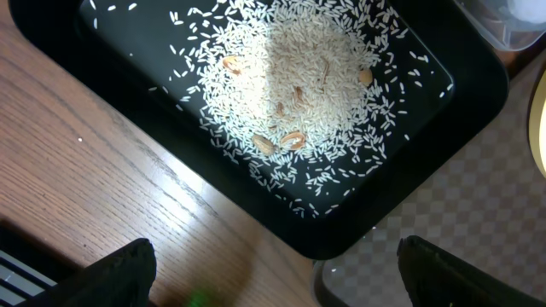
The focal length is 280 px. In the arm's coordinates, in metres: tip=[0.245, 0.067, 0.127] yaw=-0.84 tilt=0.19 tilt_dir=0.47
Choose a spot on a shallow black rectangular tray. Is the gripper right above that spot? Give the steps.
Shallow black rectangular tray: pixel (321, 238)
Going straight down, the gripper lands at: (266, 150)
Offset right in the picture ≈ 0.046 m
Offset up in the picture ≈ -0.073 m
Picture right, in the arm's axes = (cos(yaw), sin(yaw)) = (cos(-0.84), sin(-0.84)) = (0.667, -0.745)
Picture up, in the arm's axes = (-sin(yaw), cos(yaw)) = (0.745, 0.667)
Move = offset right * picture right + offset up * picture up = 0.046 * (0.667, -0.745) + (-0.073) * (0.745, 0.667) = (-0.024, -0.083) m
Target = tip + move = (0.245, 0.067) + (-0.024, -0.083) = (0.221, -0.016) m
Distance to move = sqrt((-0.024)^2 + (-0.083)^2) = 0.086 m
Lined up (within 0.02 m)? 0.086 >= 0.02, so no
